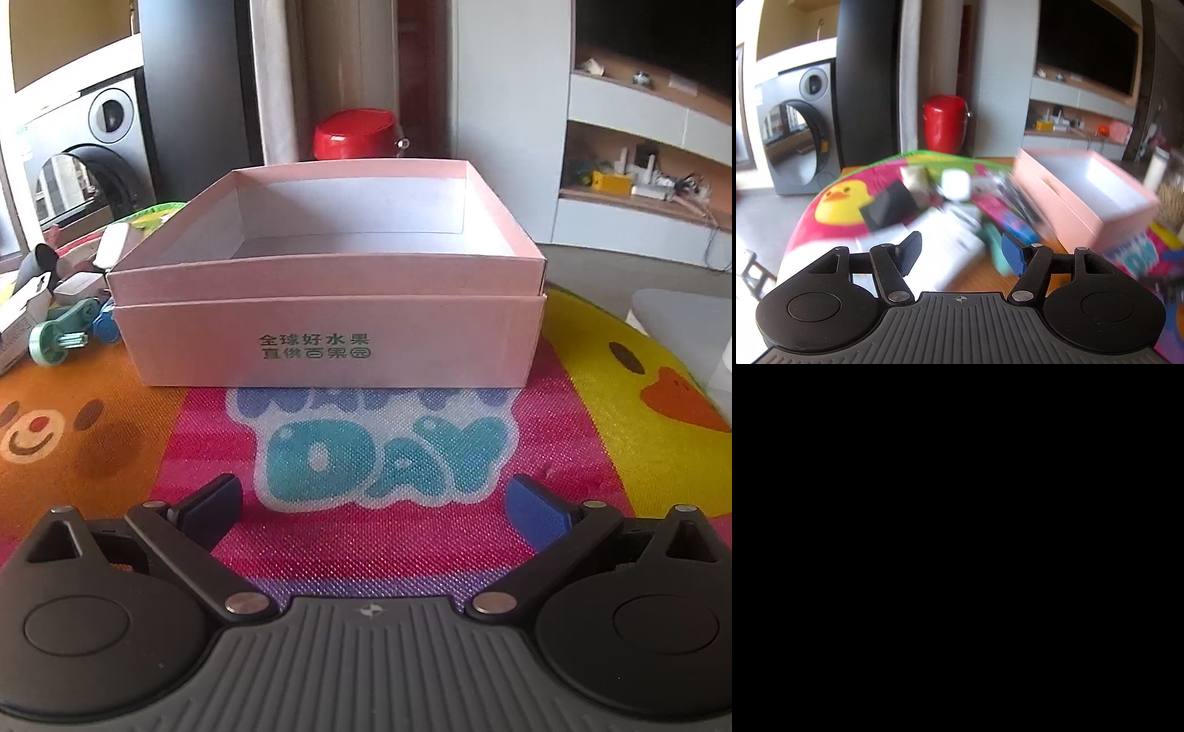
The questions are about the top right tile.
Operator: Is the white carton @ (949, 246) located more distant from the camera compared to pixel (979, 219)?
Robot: No.
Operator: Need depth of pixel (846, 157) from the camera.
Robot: 43.5 inches.
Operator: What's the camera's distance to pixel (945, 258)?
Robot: 7.1 inches.
